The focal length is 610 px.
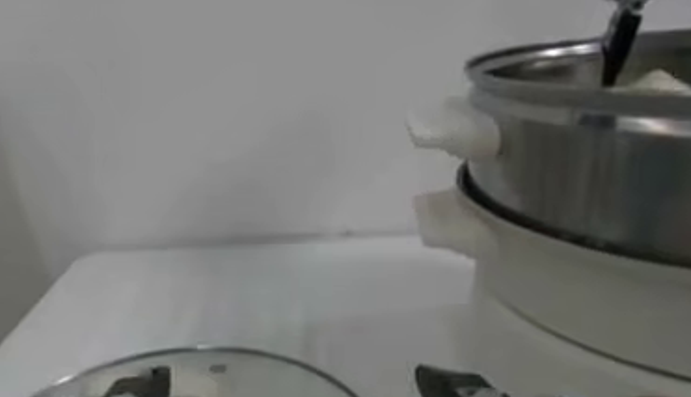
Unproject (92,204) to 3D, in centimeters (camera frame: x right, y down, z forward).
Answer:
(-30.0, 0.6, 69.2)

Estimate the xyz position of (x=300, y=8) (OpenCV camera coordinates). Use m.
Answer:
(-0.049, -0.197, 0.649)

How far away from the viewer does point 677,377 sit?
0.983 feet

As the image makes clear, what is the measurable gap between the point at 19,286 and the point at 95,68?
291 millimetres

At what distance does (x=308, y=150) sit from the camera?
692mm

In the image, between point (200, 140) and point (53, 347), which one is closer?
point (53, 347)

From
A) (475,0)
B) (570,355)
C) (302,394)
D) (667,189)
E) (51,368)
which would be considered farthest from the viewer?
(475,0)

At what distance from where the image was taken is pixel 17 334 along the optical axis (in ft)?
1.705

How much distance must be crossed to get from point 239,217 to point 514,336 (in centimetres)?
41.6

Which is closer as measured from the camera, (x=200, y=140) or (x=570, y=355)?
(x=570, y=355)

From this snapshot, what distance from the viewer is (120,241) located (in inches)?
27.80

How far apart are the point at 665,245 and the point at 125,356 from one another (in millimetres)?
394

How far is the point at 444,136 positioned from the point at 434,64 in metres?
0.349

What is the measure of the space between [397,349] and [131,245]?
37.4cm

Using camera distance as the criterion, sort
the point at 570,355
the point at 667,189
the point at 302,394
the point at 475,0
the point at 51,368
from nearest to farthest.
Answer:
the point at 667,189
the point at 570,355
the point at 302,394
the point at 51,368
the point at 475,0

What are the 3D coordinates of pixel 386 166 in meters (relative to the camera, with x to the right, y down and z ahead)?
(0.043, -0.035, 0.703)

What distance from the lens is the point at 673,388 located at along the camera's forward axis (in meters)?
0.299

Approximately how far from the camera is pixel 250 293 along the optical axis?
1.938ft

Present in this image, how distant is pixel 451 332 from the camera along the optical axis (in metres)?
0.516

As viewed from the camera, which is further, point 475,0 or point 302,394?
point 475,0

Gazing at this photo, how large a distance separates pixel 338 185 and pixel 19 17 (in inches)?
15.54

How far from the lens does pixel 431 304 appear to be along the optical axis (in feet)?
1.849

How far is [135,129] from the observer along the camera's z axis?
0.672 m
